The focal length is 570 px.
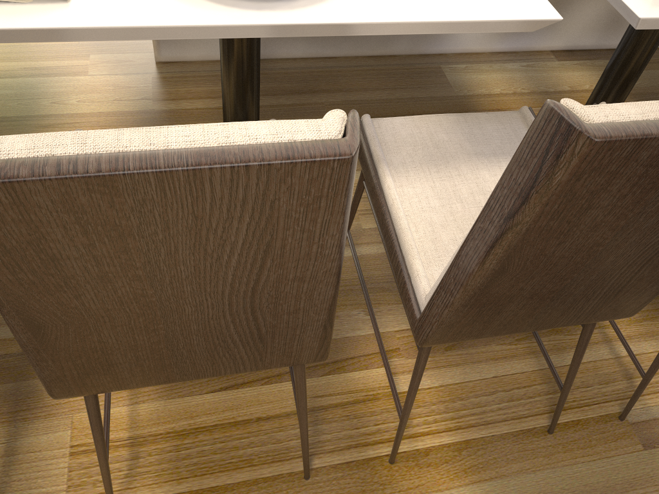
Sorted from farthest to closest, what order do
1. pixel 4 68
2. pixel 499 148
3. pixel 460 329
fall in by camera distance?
pixel 4 68 → pixel 499 148 → pixel 460 329

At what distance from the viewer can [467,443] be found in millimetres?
1255

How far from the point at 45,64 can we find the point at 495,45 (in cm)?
167

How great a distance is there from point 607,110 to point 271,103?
149 cm

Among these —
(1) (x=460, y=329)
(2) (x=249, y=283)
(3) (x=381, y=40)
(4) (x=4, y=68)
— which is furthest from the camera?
(3) (x=381, y=40)

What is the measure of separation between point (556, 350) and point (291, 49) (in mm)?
1368

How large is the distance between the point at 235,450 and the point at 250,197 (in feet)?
2.82

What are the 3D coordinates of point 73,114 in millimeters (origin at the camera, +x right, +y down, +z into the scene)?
(-812, -346, 1810)

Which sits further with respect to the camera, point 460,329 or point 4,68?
point 4,68

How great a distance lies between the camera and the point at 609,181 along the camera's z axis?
0.60m

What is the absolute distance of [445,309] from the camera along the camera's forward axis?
2.74 ft

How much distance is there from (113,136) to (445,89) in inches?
70.7

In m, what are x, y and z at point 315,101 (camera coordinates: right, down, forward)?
(-0.05, -0.42, 1.98)

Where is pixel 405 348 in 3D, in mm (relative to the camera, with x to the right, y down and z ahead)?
(184, 307, 1391)

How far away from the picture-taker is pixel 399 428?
3.73 feet

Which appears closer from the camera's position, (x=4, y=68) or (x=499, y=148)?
(x=499, y=148)

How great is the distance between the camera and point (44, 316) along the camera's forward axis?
61cm

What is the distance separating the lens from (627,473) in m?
1.25

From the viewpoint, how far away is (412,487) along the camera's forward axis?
46.5 inches

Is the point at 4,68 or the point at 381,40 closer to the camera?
the point at 4,68

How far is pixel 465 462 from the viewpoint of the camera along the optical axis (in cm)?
123

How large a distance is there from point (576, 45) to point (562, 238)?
1.97m

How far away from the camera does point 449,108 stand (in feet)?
6.67
